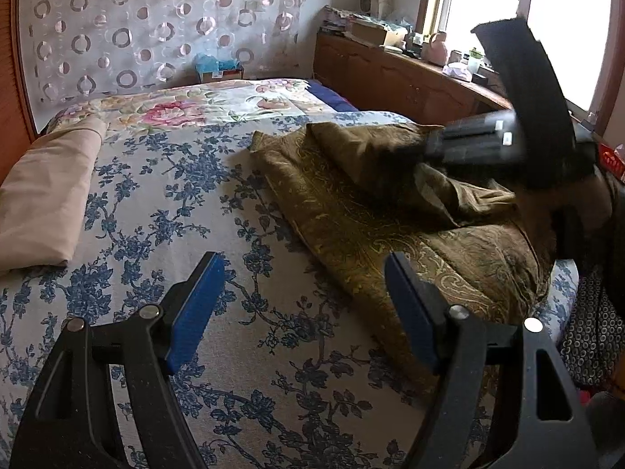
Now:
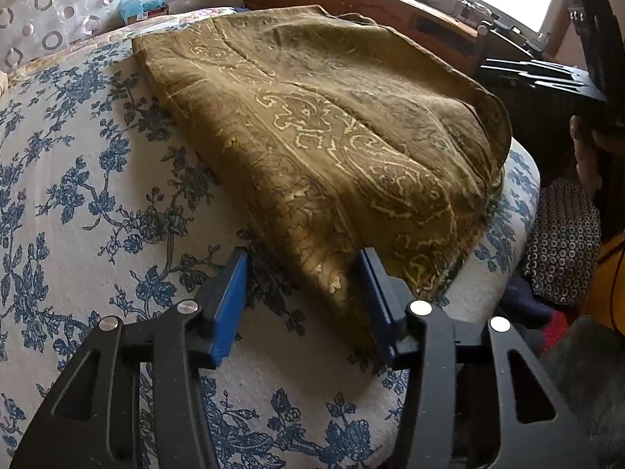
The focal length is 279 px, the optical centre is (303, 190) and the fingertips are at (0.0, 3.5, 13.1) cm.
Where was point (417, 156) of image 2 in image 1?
[487, 290]
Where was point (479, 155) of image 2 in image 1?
[525, 281]
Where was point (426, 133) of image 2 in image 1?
[494, 269]
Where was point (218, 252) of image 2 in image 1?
[358, 350]
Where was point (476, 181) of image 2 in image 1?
[521, 304]
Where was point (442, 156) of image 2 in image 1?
[504, 288]
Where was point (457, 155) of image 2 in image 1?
[512, 284]
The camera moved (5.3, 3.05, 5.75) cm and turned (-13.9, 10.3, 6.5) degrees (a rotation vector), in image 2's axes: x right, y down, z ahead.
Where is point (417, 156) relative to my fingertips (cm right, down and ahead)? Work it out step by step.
Match in image 1: (487, 290)
Lens distortion: too large to triangulate
Depth by eye ≈ 13.5 cm
Right of the camera ≈ 5.8 cm
Down from the camera ≈ -1.8 cm
From the fingertips = (right, down, depth) - fingertips = (5.8, -1.8, 13.5) - (0.0, 3.5, 13.1) = (5.8, -5.3, 0.4) cm
Would closing now pinch that exact spot? no
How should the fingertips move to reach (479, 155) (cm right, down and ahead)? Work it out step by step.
Match in image 1: (525, 281)
Lens distortion: too large to triangulate
Depth by eye ≈ 15.6 cm
Right of the camera ≈ 11.5 cm
Down from the camera ≈ -2.3 cm
From the fingertips = (right, down, depth) - fingertips = (11.5, -2.3, 15.6) - (0.0, 3.5, 13.1) = (11.5, -5.8, 2.5) cm
Would closing now pinch that exact spot? no
